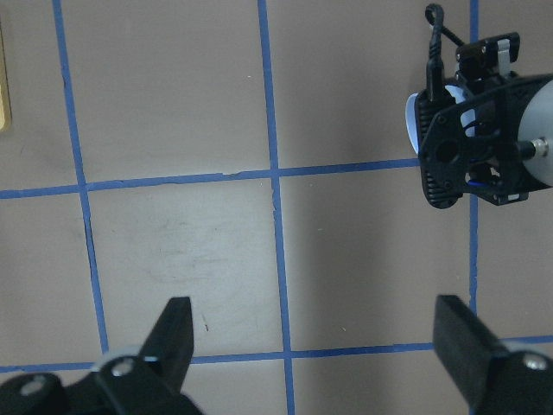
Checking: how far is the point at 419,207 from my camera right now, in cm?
50.6 centimetres
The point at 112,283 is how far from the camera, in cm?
53.1 centimetres
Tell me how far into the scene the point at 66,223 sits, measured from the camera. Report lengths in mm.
520 millimetres
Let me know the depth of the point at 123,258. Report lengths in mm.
525 millimetres
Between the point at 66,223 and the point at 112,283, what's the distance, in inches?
3.8 inches
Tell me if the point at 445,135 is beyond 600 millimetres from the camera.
No
